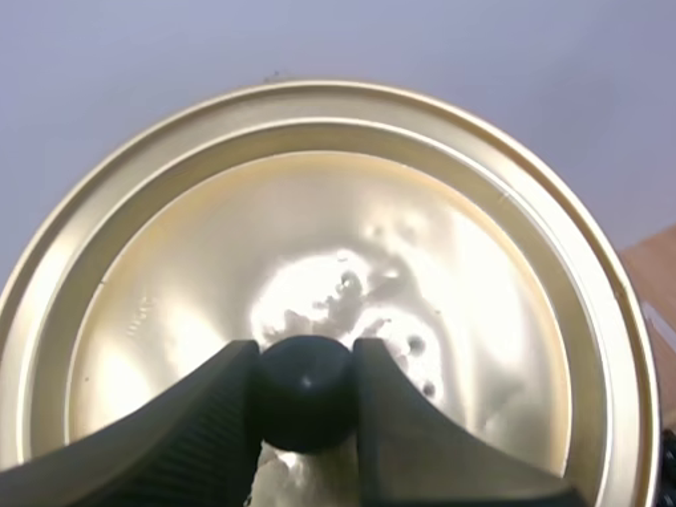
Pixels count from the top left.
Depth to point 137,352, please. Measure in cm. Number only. 15.2
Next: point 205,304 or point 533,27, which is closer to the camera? point 205,304
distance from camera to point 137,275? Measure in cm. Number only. 15.7
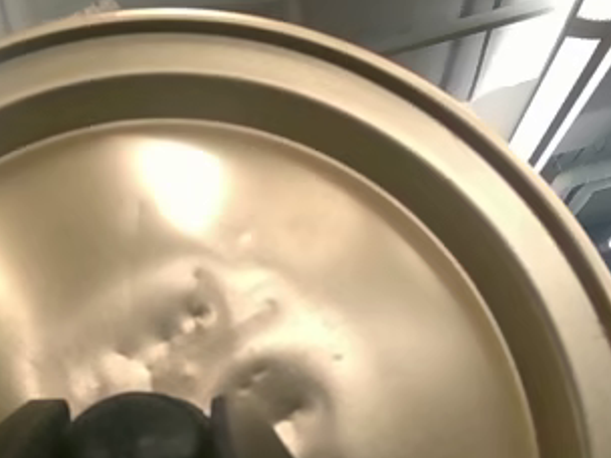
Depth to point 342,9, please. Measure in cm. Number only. 222.6
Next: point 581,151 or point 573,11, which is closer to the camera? point 573,11
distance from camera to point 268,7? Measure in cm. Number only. 213.5
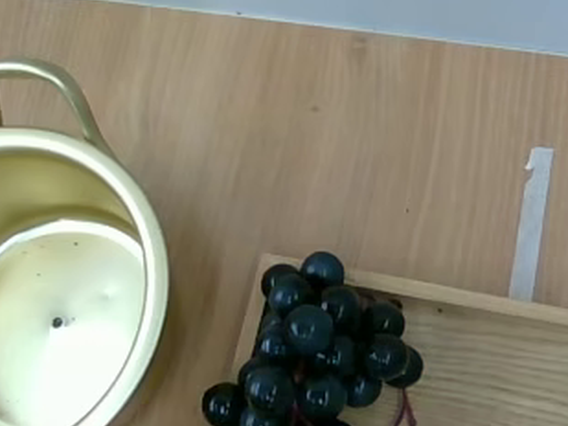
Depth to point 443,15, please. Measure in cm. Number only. 39.9
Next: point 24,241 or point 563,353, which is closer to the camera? point 563,353
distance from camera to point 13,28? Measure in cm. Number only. 48.1
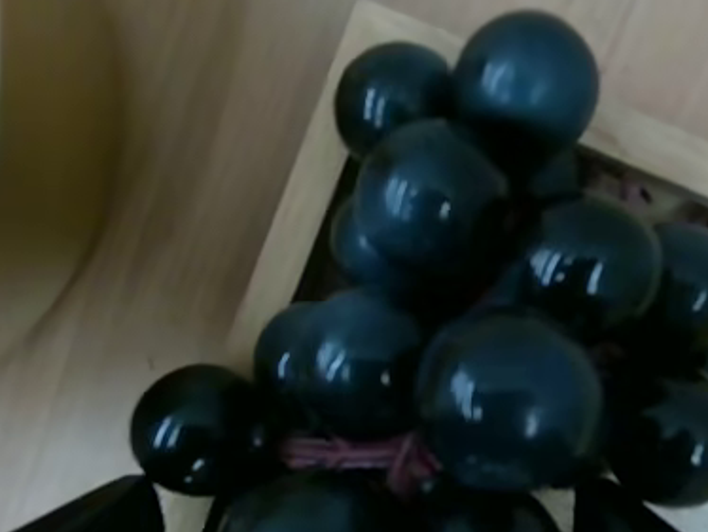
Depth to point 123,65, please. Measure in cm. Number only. 16.1
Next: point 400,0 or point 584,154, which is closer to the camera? point 584,154
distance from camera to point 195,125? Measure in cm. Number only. 15.9
